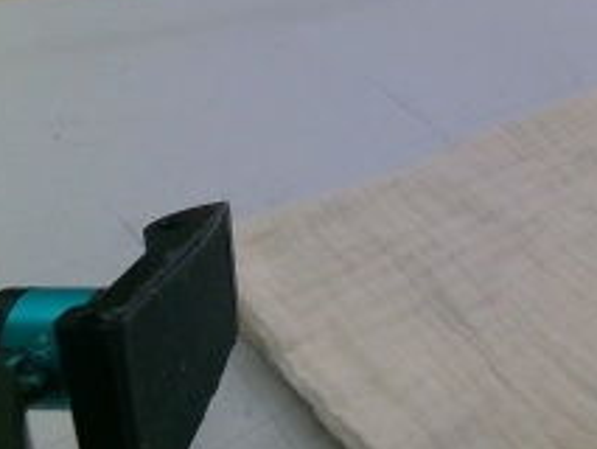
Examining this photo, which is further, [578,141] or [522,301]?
[578,141]

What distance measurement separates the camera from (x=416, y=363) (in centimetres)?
18.4

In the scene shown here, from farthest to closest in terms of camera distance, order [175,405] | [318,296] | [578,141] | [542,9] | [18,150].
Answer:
[542,9]
[578,141]
[18,150]
[318,296]
[175,405]

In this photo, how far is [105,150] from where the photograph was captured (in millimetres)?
255

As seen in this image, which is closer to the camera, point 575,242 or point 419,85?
point 575,242

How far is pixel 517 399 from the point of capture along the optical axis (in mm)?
176

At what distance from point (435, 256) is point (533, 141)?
9.8 cm

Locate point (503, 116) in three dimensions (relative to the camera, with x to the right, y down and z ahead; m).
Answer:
(0.105, -0.055, 0.300)

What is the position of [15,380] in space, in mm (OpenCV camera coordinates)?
(-29, 16, 69)

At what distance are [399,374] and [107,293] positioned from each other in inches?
4.90

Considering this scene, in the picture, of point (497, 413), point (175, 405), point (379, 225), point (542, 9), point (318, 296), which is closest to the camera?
point (175, 405)

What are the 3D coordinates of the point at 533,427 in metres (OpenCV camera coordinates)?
(0.069, 0.059, 0.170)

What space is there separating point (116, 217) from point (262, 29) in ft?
0.552

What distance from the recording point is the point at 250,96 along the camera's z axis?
11.55 inches

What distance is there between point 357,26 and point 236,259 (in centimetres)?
21.0

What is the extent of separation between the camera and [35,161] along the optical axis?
247mm

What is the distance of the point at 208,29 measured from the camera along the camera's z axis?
343 mm

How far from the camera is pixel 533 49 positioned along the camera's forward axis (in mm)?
364

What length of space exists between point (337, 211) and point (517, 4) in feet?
0.939

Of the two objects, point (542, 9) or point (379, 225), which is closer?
point (379, 225)

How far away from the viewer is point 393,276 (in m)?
0.211

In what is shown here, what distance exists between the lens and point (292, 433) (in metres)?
0.167

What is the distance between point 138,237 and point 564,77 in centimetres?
25.9
